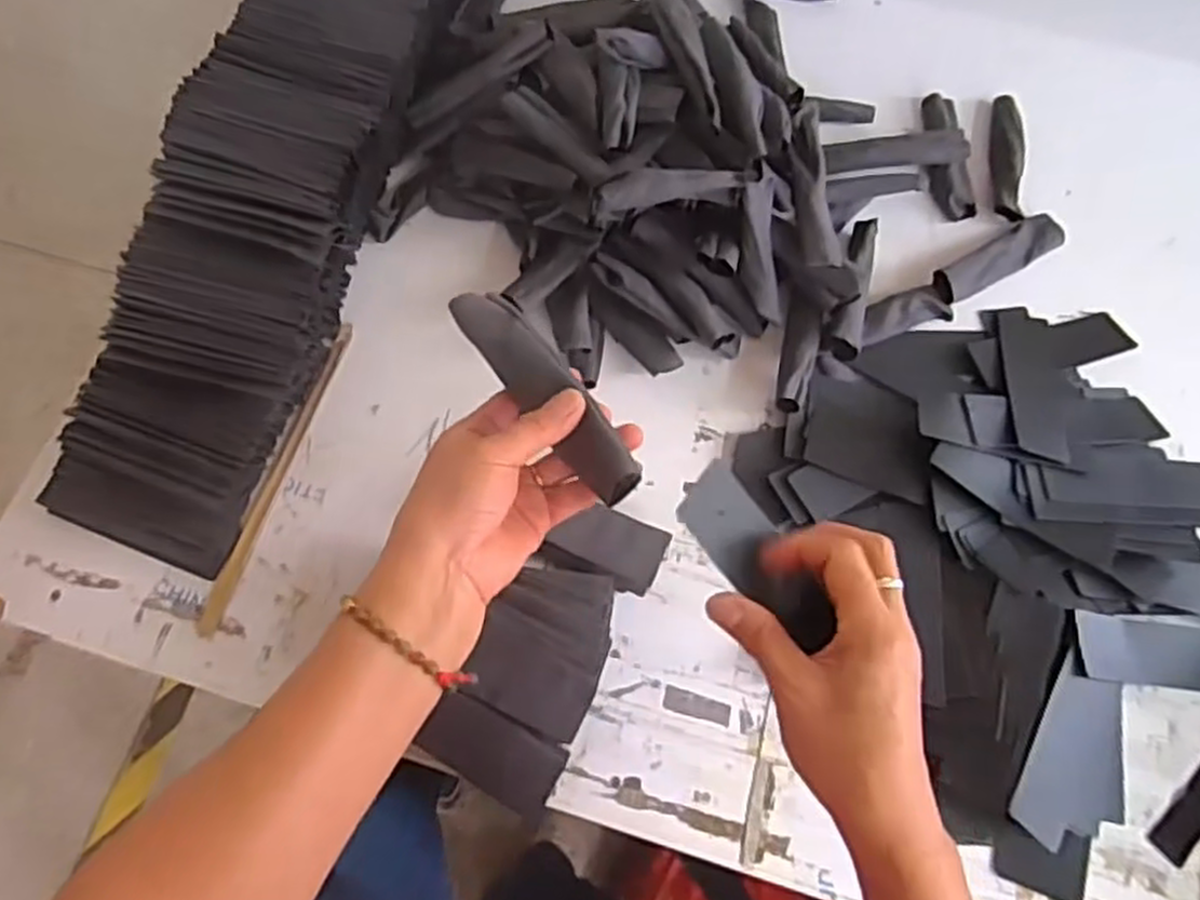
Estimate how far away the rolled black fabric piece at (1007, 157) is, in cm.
82.7
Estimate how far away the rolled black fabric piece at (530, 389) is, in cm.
46.4
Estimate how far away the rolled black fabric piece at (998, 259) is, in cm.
78.4
